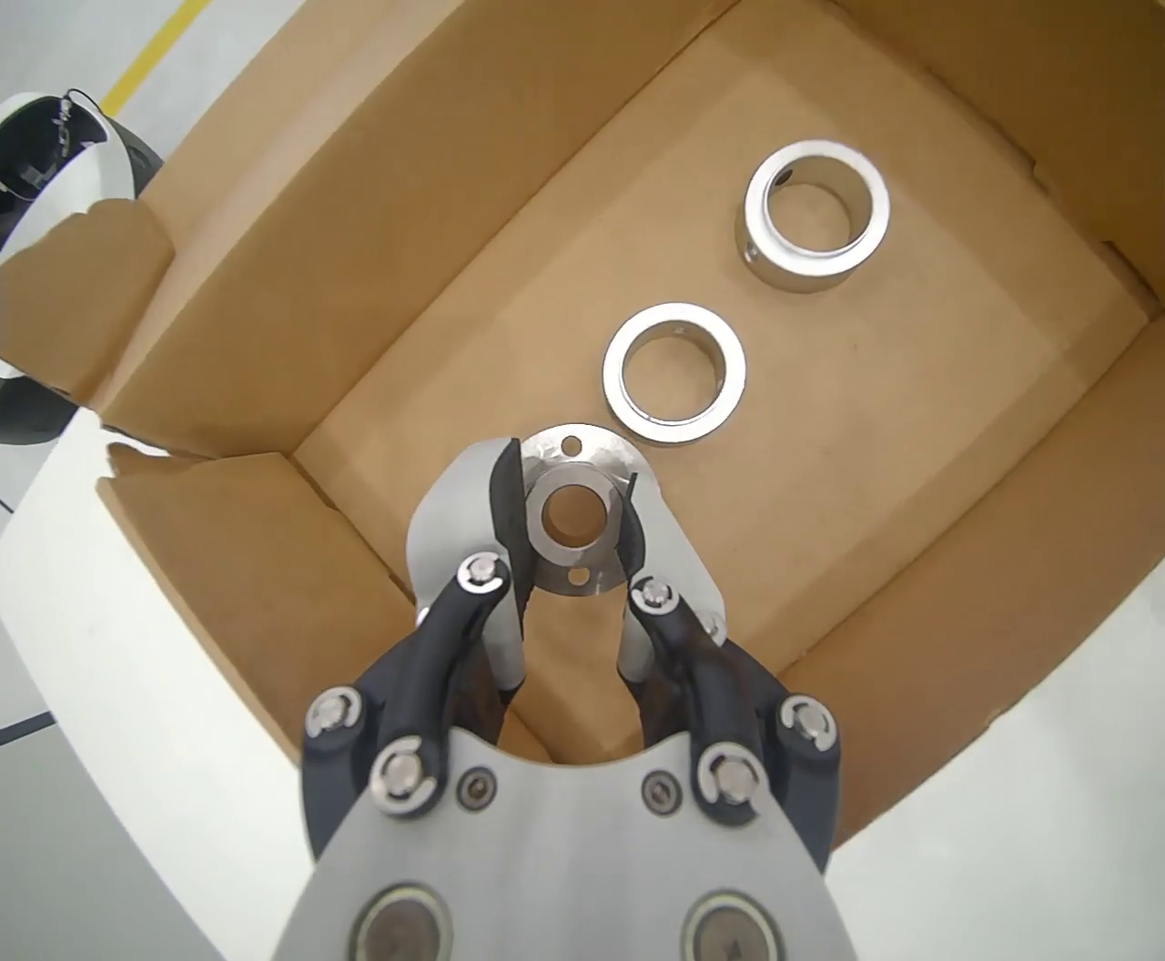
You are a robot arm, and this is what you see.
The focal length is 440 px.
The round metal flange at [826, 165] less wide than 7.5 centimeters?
yes
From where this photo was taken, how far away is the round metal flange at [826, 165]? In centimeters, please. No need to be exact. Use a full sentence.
The camera sees the round metal flange at [826, 165] at a depth of 15 centimeters.
